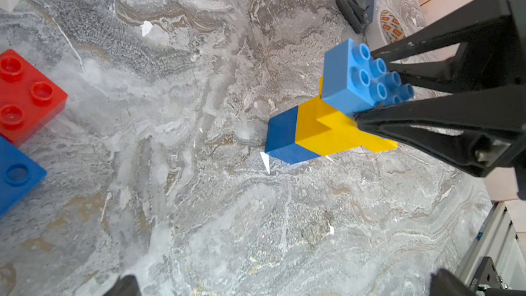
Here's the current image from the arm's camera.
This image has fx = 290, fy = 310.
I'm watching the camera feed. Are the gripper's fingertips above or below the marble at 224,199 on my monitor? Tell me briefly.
The gripper's fingertips appear below the marble at 224,199 in the photo.
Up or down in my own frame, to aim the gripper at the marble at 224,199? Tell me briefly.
The gripper should go down.
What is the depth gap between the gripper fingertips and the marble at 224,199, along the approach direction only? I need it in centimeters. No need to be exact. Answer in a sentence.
To be level with the marble at 224,199, the gripper must still advance 10 cm.
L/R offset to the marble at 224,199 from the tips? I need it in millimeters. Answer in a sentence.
The side-to-side move that centers the gripper on the marble at 224,199 is 44 mm left.
